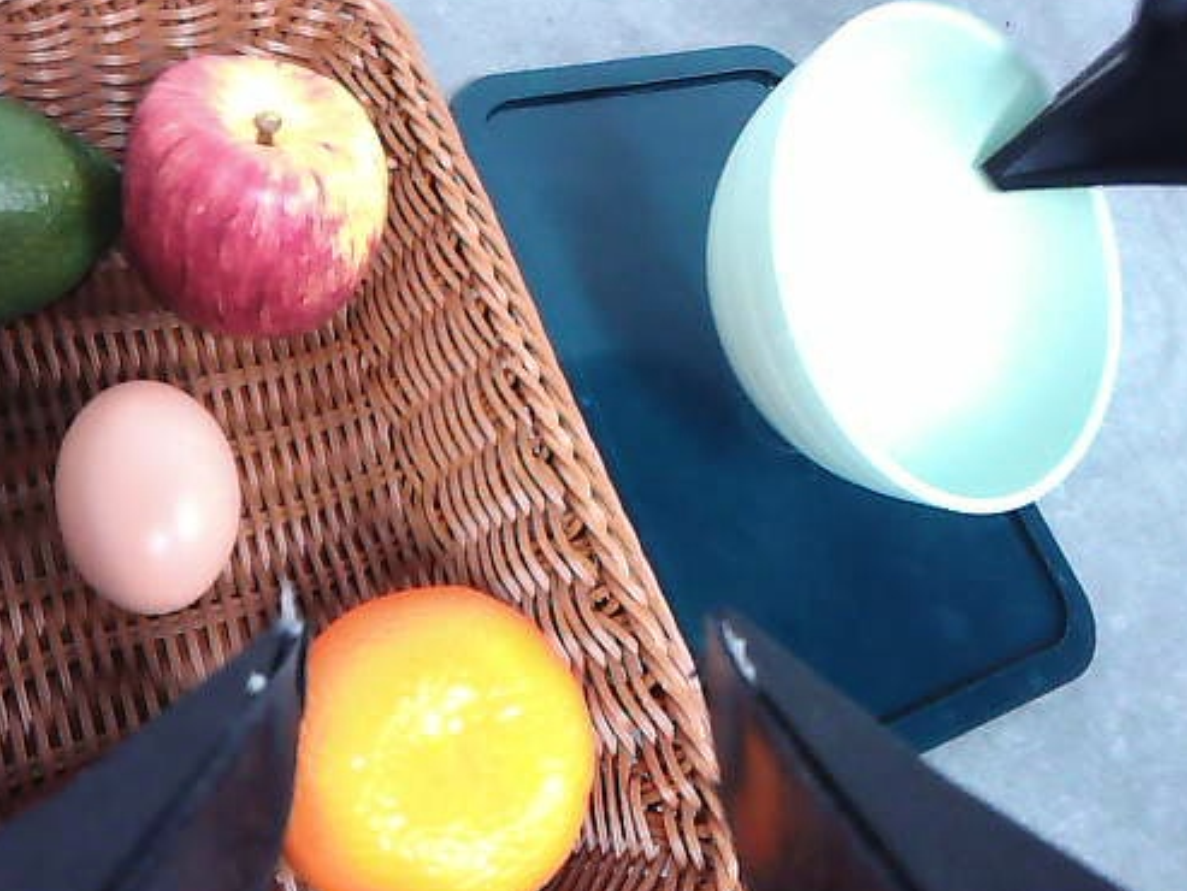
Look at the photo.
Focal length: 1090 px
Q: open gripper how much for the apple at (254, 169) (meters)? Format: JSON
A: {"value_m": 0.068}
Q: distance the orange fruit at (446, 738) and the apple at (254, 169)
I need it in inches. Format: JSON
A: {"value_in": 5.7}
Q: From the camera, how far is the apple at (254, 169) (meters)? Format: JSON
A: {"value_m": 0.274}
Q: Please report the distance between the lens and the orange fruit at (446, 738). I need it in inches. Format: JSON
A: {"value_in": 9.6}
